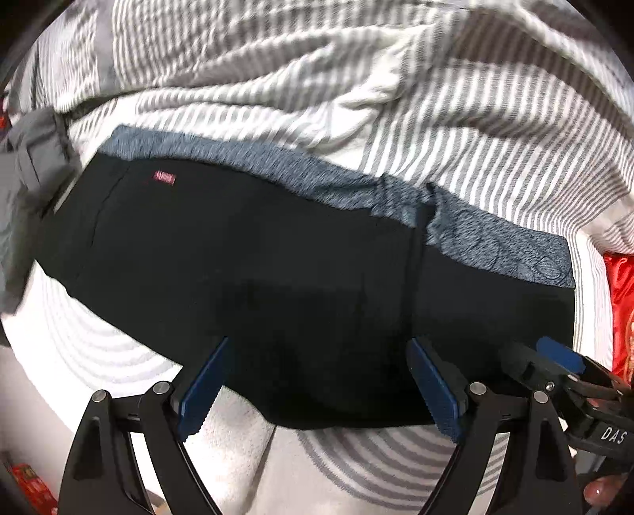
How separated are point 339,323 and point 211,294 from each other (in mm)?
99

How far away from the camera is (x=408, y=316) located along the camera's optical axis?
6.93 inches

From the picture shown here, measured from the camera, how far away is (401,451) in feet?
0.51

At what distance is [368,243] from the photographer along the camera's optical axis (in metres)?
0.20

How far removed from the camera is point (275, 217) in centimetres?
19.7

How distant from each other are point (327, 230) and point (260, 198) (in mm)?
65

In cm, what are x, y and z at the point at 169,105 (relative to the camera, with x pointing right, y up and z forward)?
(-20.5, 22.9, 23.4)

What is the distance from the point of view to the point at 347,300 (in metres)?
0.18

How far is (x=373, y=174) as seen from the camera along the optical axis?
0.23 m

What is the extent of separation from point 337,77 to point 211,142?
158 millimetres

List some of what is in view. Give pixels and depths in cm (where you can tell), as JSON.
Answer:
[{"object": "small red label", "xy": [165, 178], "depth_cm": 19.2}, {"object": "pants", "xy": [277, 277], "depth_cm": 18.0}, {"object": "striped bedspread", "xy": [456, 139], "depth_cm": 22.5}, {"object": "red cloth", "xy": [622, 317]}]

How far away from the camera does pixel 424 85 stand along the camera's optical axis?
7.50 inches

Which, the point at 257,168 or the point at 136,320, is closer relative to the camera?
the point at 136,320

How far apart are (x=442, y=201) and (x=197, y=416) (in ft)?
0.83

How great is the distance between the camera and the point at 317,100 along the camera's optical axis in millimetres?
232

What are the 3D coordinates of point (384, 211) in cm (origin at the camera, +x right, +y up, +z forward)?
(6.1, 5.2, 20.8)
